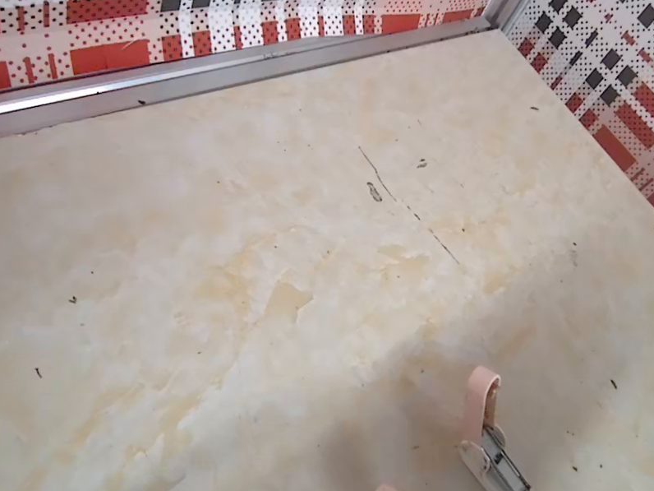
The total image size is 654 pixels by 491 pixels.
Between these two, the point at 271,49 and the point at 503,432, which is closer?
the point at 503,432

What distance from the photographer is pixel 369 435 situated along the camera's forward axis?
0.399m

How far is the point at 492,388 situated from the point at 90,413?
0.259 m

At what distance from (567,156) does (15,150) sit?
22.87 inches

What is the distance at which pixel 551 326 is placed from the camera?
0.513 m

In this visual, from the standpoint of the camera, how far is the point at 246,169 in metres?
0.488

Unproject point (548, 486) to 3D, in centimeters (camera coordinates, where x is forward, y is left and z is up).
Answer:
(42.4, -17.8, -17.9)

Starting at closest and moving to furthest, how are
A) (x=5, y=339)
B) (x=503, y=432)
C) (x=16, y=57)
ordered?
(x=5, y=339)
(x=503, y=432)
(x=16, y=57)

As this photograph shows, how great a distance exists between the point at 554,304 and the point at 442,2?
41.9cm

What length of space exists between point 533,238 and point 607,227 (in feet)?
0.413

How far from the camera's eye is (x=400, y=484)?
38.8 centimetres

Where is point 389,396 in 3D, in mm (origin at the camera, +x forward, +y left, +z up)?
(420, -50, -108)

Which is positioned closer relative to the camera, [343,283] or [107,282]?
[107,282]

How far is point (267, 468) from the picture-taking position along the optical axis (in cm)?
36.6

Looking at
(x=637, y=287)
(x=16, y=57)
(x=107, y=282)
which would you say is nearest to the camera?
(x=107, y=282)

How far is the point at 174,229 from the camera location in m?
0.435

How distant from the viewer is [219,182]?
1.546 feet

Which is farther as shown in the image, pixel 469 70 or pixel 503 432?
pixel 469 70

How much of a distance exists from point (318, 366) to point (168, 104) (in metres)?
0.248

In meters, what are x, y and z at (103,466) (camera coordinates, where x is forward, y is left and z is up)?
(0.340, 0.127, -0.120)

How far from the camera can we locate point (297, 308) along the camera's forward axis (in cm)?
43.4

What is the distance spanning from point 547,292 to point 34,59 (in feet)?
1.623

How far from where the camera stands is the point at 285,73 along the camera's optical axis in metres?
0.572
